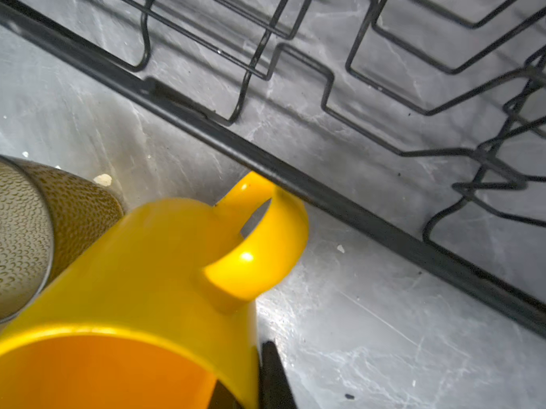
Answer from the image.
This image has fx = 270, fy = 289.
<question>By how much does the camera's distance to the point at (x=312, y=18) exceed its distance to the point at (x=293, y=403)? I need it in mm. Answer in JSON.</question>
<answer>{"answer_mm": 115}</answer>
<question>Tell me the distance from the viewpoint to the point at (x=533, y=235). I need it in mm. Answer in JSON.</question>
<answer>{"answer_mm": 192}</answer>
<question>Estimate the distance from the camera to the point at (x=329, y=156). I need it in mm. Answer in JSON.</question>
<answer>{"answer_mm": 186}</answer>
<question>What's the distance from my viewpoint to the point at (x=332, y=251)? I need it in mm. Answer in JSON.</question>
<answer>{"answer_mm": 190}</answer>
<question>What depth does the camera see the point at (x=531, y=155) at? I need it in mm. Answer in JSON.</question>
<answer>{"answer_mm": 189}</answer>
